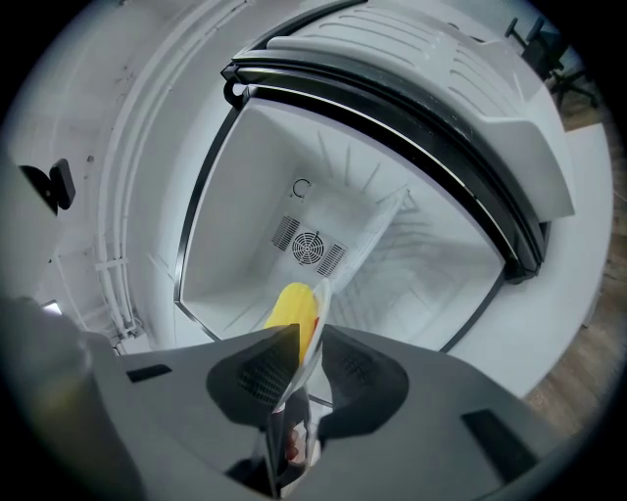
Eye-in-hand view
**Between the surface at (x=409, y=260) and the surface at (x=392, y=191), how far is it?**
It comes to 0.215 meters.

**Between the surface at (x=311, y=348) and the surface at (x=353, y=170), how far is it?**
It comes to 0.235 meters.

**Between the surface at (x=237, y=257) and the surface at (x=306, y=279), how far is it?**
It comes to 0.184 meters.

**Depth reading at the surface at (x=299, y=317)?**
About 0.117 meters from the camera.

